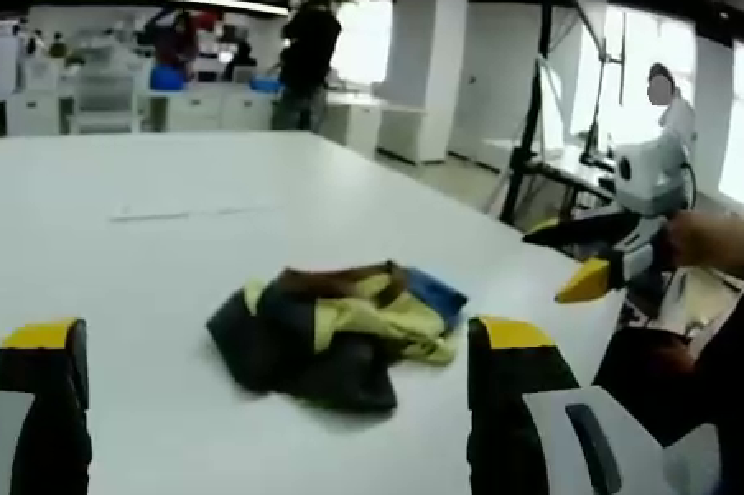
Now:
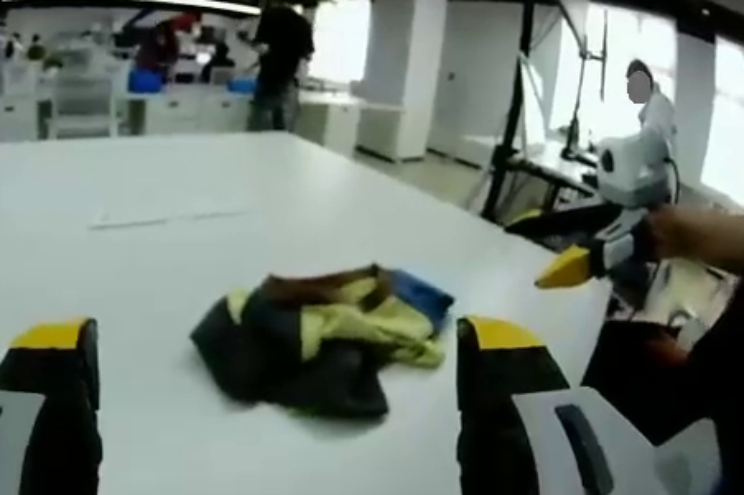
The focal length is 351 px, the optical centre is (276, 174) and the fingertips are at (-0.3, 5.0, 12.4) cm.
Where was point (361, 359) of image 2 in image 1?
[372, 353]
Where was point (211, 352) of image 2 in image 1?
[226, 342]
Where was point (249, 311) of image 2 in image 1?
[264, 303]
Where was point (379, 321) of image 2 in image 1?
[392, 317]
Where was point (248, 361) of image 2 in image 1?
[262, 352]
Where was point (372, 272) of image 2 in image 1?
[387, 268]
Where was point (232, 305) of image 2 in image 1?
[249, 296]
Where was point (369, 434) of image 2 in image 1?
[378, 428]
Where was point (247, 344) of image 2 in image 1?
[262, 336]
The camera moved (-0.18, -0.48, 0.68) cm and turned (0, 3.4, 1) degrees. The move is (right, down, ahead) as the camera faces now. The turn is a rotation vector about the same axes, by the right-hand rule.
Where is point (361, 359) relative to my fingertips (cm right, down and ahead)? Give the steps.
Same point in image 1: (372, 353)
Lens distortion: too large to triangulate
Depth ≈ 26.6 cm
Right of the camera ≈ 7.3 cm
Down from the camera ≈ 15.9 cm
From the fingertips = (right, down, depth) - fingertips = (7.3, 15.9, 26.6) - (-0.3, 5.0, 12.4) = (7.6, 10.9, 14.2) cm
If I closed now, would that point be between the fingertips? no
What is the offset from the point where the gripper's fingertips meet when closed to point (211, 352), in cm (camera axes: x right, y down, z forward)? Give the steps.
Same point in image 1: (226, 342)
Lens distortion: too large to triangulate
Depth ≈ 26.7 cm
Right of the camera ≈ -5.5 cm
Down from the camera ≈ 15.2 cm
From the fingertips = (right, down, depth) - fingertips = (-5.5, 15.2, 26.7) - (-0.3, 5.0, 12.4) = (-5.2, 10.2, 14.3) cm
If I closed now, would that point be between the fingertips? no
